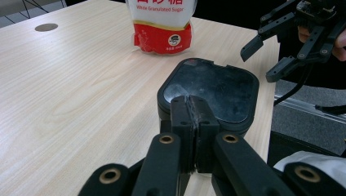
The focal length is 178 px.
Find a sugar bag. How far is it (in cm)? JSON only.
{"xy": [162, 25], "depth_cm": 29.3}
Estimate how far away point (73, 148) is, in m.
0.198
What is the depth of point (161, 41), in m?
0.314
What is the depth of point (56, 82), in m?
0.279
